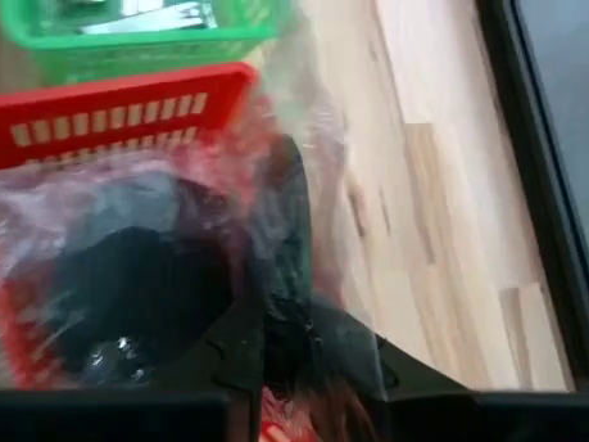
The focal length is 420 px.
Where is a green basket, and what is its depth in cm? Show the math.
Position in the image: (77, 58)
Endpoints: (14, 42), (262, 42)
Span in the image = 262 − 14 = 248 px
Physical span ≈ 9.5 cm
Distance = focal length × physical span / span in the image = 420 × 9.5 / 248 = 16.1 cm
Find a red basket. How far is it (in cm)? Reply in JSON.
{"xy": [45, 126], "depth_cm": 15.0}
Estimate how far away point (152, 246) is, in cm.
15.4
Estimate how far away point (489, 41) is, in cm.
30.8
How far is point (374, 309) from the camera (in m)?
0.236
